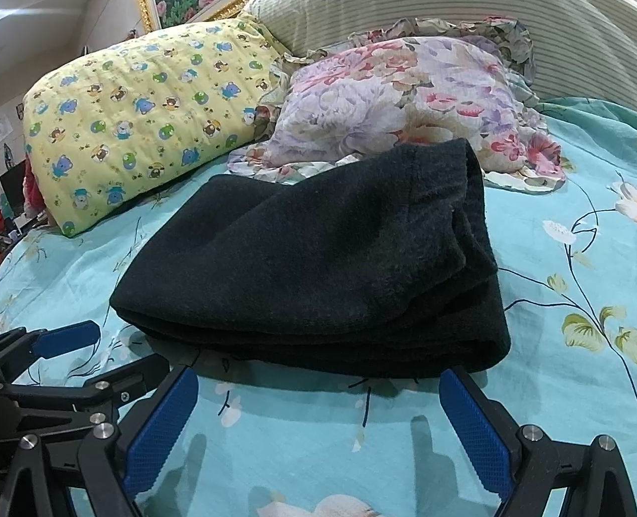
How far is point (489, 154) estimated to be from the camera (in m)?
0.299

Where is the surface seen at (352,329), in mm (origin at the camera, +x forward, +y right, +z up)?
(129, 14, -31)

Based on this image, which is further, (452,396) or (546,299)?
(546,299)

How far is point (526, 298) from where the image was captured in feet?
0.529

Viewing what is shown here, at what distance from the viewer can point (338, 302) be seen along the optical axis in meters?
0.136

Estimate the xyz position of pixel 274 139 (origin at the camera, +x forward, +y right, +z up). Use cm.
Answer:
(44.5, -6.7, 18.4)

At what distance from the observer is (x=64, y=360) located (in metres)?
0.198

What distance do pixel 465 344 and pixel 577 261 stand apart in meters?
0.143

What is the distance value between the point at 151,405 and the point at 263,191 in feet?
0.590

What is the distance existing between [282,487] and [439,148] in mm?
187

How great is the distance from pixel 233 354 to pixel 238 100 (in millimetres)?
453

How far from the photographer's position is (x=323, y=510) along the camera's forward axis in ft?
0.315

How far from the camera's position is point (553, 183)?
0.252 metres

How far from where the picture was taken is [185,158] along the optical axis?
17.72 inches

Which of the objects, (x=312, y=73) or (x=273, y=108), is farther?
(x=273, y=108)

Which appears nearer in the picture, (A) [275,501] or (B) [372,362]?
(A) [275,501]

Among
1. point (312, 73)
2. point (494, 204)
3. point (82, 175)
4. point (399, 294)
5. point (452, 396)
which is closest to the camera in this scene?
point (452, 396)

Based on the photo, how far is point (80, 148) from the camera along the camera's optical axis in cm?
33.6

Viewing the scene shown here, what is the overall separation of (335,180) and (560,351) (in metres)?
0.160

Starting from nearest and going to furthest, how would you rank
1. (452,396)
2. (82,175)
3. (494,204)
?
1. (452,396)
2. (494,204)
3. (82,175)

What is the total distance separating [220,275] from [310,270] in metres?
0.051

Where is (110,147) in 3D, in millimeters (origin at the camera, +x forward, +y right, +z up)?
(369, -316, 176)

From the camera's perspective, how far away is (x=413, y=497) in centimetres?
9.3
